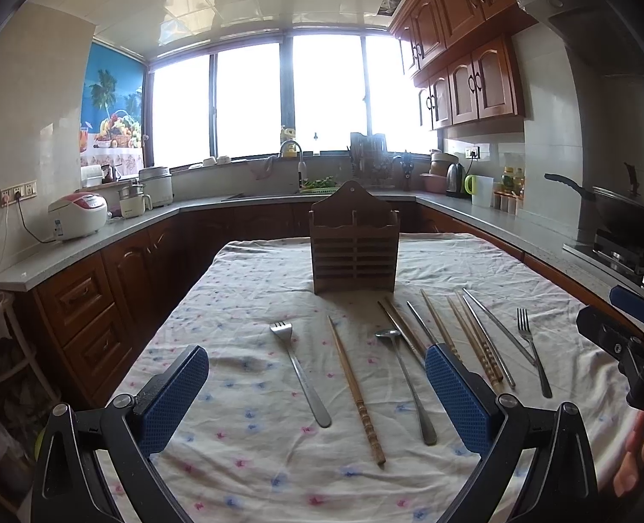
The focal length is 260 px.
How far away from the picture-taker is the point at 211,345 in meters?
0.309

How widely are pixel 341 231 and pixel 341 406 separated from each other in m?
0.268

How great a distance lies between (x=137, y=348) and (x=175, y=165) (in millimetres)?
1749

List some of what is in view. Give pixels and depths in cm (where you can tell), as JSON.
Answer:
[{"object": "spoon", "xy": [407, 382], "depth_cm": 24.7}, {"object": "rice cooker", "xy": [76, 216]}, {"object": "fork", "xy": [300, 374], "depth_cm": 26.6}, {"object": "slatted wooden utensil holder", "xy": [354, 250], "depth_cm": 42.6}, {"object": "lone wooden chopstick", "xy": [356, 391], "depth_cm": 24.0}, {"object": "stove", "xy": [616, 257]}]

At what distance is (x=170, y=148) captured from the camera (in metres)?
1.971

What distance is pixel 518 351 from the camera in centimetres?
26.3

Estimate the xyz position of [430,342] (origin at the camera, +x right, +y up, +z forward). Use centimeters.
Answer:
(14.1, -10.3, 30.9)

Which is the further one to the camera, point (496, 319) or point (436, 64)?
point (436, 64)

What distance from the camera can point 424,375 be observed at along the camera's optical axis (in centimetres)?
25.4

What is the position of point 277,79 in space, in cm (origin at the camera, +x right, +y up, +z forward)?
(-36.6, 155.2, 183.5)

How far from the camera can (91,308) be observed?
697 millimetres

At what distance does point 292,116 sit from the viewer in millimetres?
1933

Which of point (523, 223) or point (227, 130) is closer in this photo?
point (523, 223)

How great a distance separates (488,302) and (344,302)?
0.846 feet

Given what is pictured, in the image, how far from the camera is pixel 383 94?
1887mm

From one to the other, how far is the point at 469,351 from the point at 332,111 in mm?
2146

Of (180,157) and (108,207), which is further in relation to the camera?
(180,157)

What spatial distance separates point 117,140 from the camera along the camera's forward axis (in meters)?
1.445
